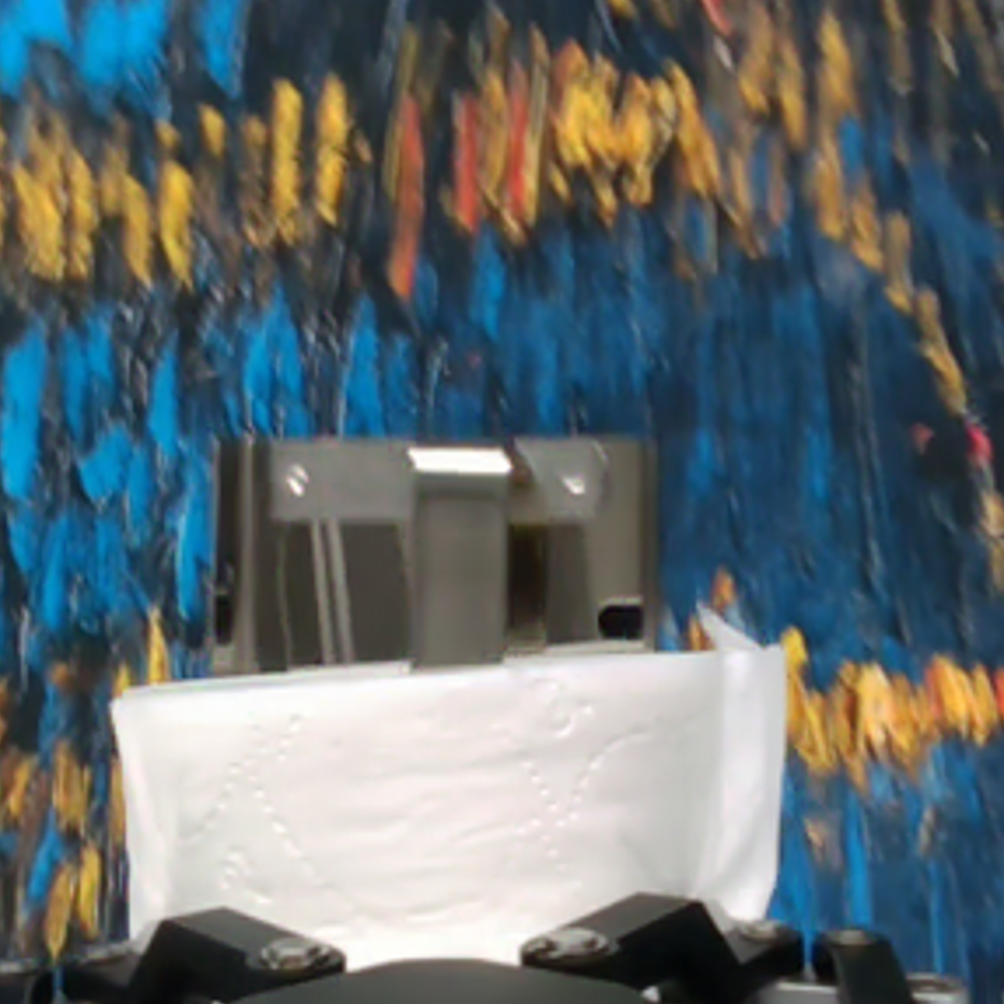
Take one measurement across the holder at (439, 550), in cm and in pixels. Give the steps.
Physical size ≈ 10.1 cm
Edge pixels: (217, 558), (651, 553)
Size in pixels = √((651 − 217)² + (558 − 553)²) = 434 px
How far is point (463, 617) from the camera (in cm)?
30.1
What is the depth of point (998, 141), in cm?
37.5
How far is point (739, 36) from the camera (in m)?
0.378
